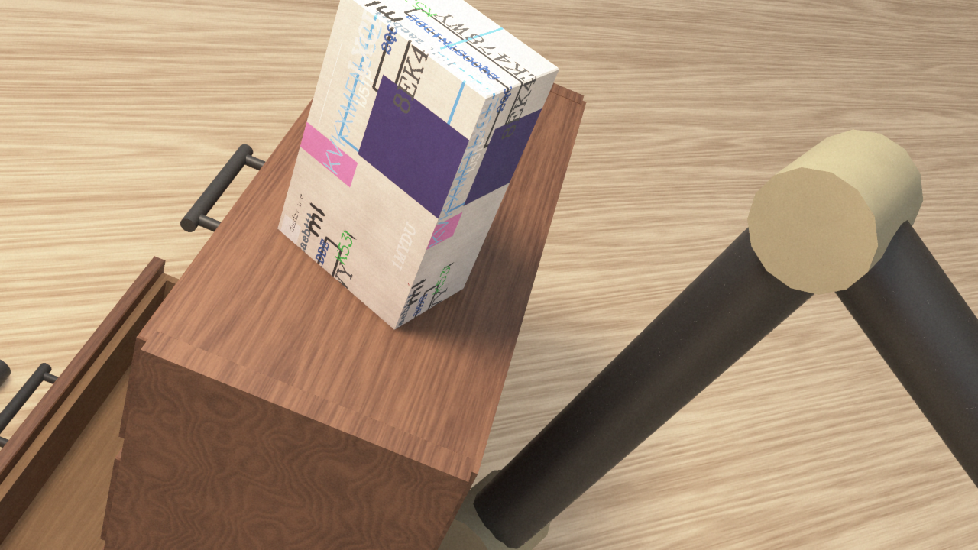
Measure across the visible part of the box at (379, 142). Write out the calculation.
Physical span ~ 11.7 cm
Edges: (309, 112), (503, 197)
Apparent span = sqrt((503 - 309)**2 + (197 - 112)**2) = 212 px
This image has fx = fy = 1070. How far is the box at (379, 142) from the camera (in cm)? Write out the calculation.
Depth = focal length * physical span / apparent span = 1070 * 11.7 / 212 = 59.1 cm
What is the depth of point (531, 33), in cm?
193.8
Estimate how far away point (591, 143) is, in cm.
172.2
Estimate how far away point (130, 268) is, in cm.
119.0
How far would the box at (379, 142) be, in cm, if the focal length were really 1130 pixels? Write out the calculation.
Depth = focal length * physical span / apparent span = 1130 * 11.7 / 212 = 62.4 cm
